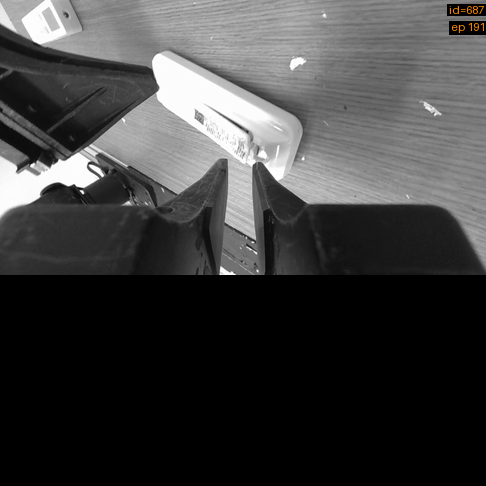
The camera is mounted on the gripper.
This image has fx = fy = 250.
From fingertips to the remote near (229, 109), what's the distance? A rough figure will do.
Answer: ~36 mm.
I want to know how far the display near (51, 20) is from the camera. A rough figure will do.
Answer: ~275 mm.
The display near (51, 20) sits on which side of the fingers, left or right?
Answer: Left.
